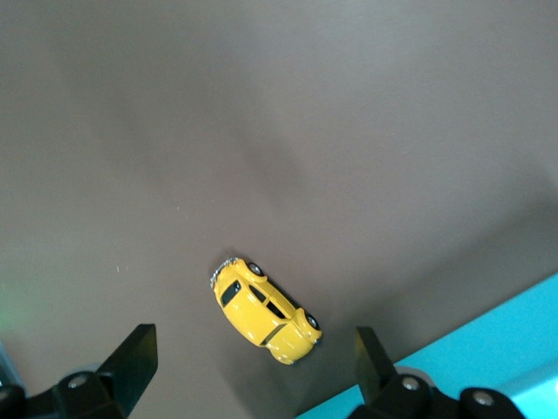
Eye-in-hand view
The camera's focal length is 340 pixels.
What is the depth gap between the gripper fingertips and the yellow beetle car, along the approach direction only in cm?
~11.2 centimeters
